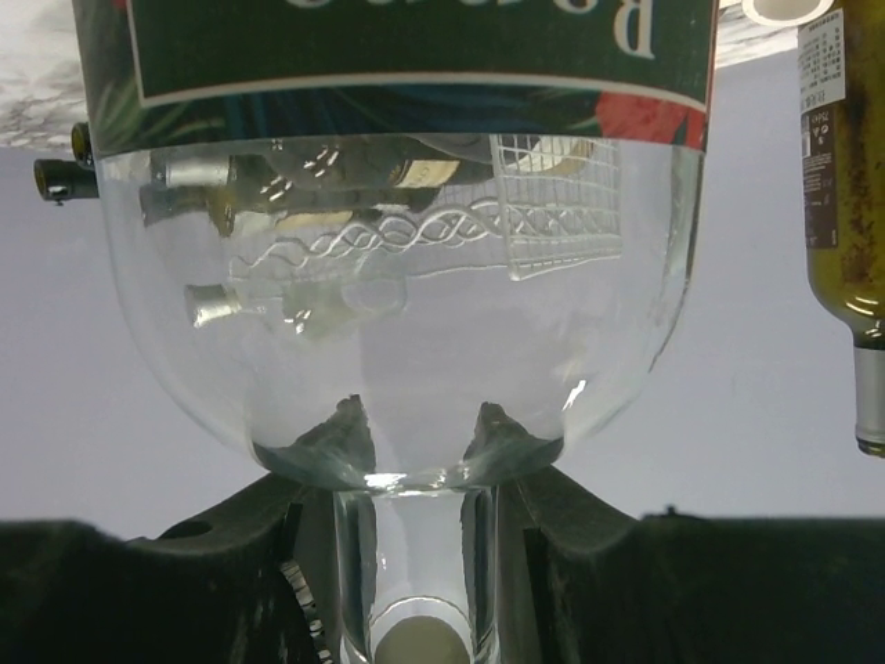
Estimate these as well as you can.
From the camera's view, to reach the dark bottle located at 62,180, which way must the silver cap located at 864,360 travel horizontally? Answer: left
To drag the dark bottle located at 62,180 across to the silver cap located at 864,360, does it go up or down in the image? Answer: down
